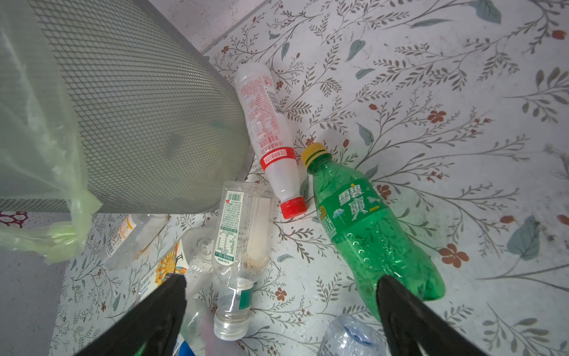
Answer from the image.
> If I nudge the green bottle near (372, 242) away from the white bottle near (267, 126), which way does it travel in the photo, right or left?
right
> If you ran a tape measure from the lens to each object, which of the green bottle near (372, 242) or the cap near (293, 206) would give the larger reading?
the cap
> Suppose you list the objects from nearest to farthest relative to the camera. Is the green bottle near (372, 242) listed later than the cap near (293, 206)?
no
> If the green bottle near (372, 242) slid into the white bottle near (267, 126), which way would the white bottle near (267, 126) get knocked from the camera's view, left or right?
left
